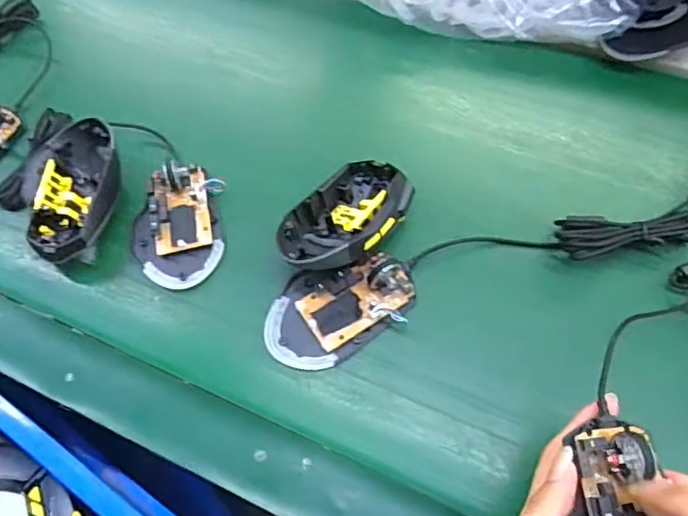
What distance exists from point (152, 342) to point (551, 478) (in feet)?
0.93

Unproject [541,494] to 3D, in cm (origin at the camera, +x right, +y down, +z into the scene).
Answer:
(9.9, 12.0, 28.4)

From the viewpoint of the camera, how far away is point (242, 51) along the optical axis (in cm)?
53.1

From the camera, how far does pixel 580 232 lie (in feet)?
1.32

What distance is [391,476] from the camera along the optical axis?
1.191 feet

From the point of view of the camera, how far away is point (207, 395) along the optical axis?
391 mm

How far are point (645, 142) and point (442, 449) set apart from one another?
296 mm

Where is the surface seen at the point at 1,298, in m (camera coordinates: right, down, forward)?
(-0.273, 0.033, 0.433)

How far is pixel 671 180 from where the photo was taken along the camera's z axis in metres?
0.43

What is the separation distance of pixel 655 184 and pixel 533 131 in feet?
0.33

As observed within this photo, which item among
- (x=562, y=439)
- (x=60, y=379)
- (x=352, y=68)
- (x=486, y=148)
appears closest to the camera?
(x=562, y=439)

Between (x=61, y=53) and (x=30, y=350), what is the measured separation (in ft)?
0.98

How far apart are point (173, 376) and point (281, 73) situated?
0.957ft

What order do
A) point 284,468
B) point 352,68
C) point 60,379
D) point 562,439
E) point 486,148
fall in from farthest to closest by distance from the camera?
point 352,68, point 486,148, point 60,379, point 284,468, point 562,439

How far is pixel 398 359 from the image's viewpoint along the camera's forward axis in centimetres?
39.4

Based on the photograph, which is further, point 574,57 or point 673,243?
point 574,57

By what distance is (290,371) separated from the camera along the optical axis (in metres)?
0.39

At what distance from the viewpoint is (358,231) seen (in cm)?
38.0

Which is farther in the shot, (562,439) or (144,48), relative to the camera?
(144,48)

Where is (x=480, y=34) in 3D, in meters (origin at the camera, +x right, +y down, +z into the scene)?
(0.122, -0.202, 0.512)

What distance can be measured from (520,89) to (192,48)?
0.31 m

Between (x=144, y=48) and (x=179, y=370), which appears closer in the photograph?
(x=179, y=370)

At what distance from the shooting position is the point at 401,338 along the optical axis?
398 mm
